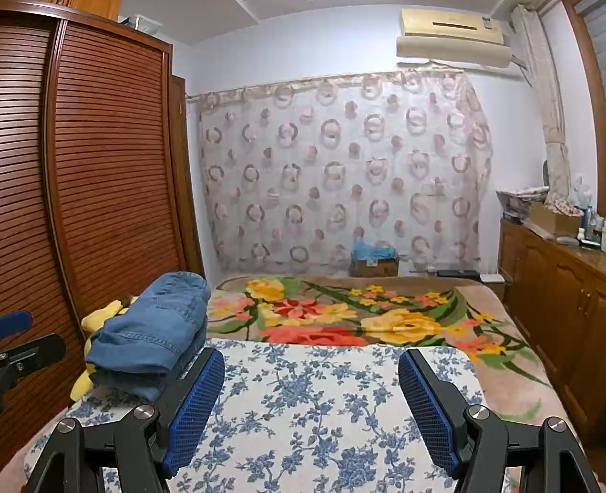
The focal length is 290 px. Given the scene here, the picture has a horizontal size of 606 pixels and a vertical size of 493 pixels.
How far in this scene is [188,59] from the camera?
7.160 feet

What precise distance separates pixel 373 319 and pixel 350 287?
333 millimetres

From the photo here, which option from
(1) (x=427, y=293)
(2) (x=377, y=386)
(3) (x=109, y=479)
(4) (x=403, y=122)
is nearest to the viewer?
(3) (x=109, y=479)

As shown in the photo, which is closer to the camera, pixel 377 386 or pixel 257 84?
pixel 377 386

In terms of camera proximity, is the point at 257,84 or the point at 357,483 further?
the point at 257,84

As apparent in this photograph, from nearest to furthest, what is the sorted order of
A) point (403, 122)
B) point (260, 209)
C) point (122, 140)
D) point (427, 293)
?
point (122, 140) → point (427, 293) → point (403, 122) → point (260, 209)

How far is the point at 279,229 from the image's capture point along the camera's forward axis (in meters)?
2.298

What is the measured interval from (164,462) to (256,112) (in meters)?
2.367

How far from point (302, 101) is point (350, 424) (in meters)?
2.158

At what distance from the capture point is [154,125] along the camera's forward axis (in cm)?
122.4

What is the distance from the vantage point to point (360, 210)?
2.136 metres

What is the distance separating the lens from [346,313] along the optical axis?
3.976 ft

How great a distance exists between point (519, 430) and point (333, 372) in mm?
414

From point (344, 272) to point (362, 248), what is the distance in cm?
24.5

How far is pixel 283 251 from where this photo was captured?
2.330m

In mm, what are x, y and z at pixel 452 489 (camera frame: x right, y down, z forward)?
(164, 256, 212)

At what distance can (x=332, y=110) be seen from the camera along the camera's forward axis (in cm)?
201.8

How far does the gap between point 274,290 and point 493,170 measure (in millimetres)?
1761

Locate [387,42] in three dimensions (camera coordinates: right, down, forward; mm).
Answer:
(615, -1555, 1810)

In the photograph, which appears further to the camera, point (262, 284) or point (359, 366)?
point (262, 284)

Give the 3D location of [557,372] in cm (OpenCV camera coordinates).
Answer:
(130.6, 59.7, 100.7)

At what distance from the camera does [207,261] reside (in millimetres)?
2521

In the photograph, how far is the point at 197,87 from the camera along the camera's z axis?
2213 mm
